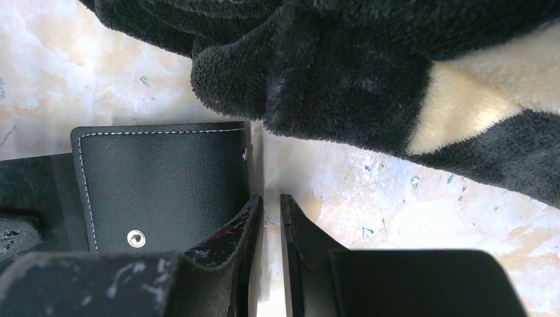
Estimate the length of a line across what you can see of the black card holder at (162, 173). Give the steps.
True span ≈ 7.6 cm
Edge pixels: (80, 191), (247, 185)
Span in pixels = √((247 − 80)² + (191 − 185)²) = 167 px
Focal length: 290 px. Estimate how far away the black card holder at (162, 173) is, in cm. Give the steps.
Distance from the camera = focal length × true span ÷ span in pixels = 290 × 7.6 ÷ 167 = 13.2 cm
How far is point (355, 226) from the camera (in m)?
0.153
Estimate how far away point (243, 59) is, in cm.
8.4
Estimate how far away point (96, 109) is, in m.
0.149
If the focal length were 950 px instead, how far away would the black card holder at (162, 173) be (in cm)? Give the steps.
Distance from the camera = focal length × true span ÷ span in pixels = 950 × 7.6 ÷ 167 = 43.2 cm
